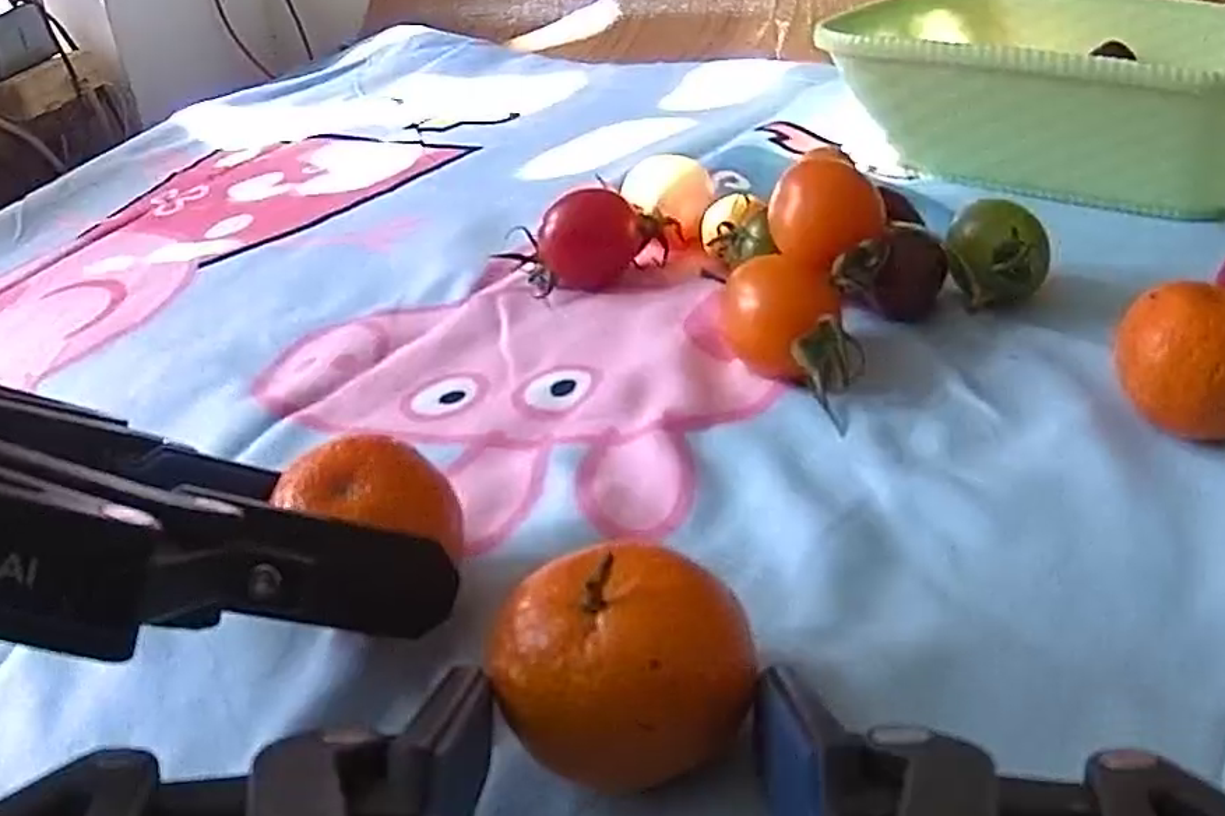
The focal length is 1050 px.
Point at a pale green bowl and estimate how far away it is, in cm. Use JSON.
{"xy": [988, 87], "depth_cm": 30.9}
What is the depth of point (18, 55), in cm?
68.8
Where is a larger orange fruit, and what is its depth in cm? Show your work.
Location: (623, 661)
Endpoints: (505, 714), (744, 616)
Size in the image = √((744 − 505)² + (714 − 616)²) = 258 px
True size ≈ 3.6 cm
Depth = focal length × true size ÷ size in the image = 1050 × 3.6 ÷ 258 = 14.7 cm
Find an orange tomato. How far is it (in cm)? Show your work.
Location: (824, 207)
Endpoints: (774, 243), (868, 177)
Size in the image = √((868 − 774)² + (243 − 177)²) = 115 px
True size ≈ 2.9 cm
Depth = focal length × true size ÷ size in the image = 1050 × 2.9 ÷ 115 = 26.5 cm
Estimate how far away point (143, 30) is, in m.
0.740
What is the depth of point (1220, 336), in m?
0.189
